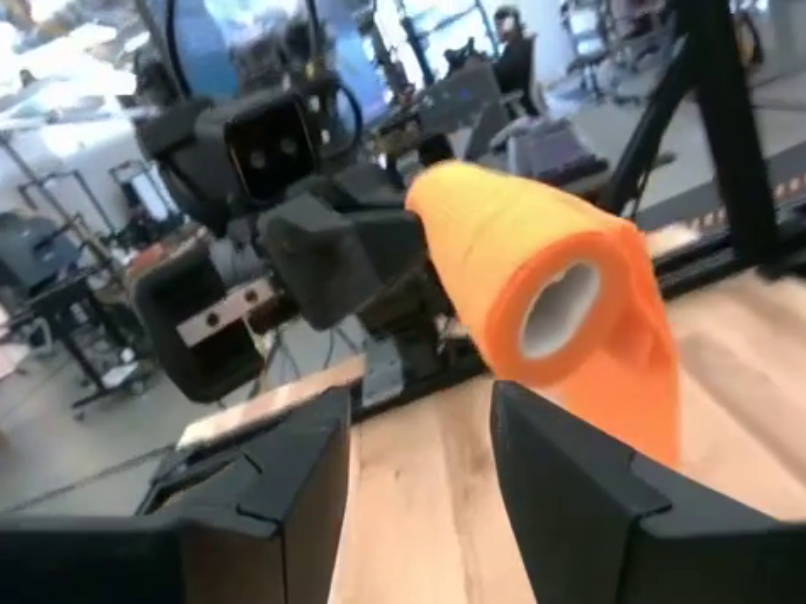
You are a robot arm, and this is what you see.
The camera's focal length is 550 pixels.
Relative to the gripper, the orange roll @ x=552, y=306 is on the right.
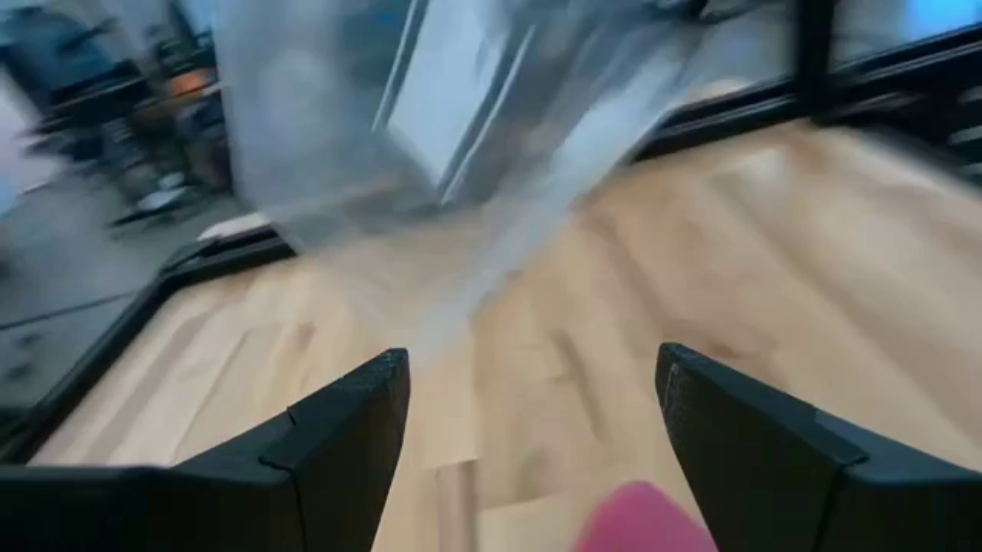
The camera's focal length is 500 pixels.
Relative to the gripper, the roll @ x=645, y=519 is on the right.
